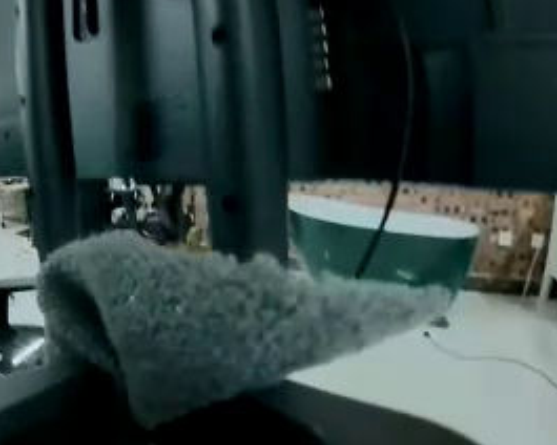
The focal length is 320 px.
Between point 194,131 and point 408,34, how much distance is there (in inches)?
7.66

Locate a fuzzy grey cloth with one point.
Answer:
[209,309]

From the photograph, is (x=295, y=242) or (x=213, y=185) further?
(x=295, y=242)

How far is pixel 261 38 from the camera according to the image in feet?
0.52

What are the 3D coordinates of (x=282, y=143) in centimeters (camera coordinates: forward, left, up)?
(17.6, -0.3, 4.3)

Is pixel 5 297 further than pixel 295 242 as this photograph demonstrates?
No

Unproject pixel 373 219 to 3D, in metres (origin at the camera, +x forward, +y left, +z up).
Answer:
(2.160, -0.606, 0.016)

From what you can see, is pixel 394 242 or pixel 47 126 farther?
pixel 394 242

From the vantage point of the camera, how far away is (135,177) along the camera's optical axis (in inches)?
12.51

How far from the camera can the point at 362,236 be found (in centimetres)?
197.1

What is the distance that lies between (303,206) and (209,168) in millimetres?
2132

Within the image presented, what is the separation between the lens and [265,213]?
6.45 inches

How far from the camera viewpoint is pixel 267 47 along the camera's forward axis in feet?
0.53

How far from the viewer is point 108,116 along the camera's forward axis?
1.012ft

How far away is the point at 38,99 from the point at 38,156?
5.6cm

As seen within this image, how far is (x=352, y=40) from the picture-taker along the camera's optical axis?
0.24 metres

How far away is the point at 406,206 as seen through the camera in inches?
99.04

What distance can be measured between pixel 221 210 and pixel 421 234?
1.98m
